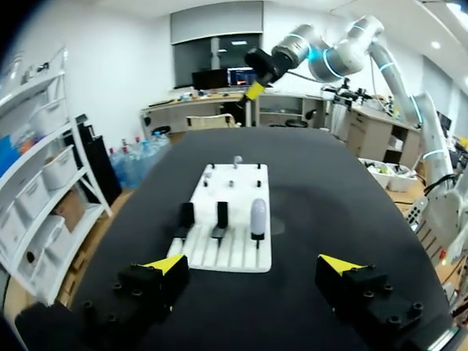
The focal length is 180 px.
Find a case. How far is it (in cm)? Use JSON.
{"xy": [259, 216], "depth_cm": 24.1}
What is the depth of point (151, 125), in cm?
250.2
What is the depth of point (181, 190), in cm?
39.4
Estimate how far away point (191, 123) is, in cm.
153.7
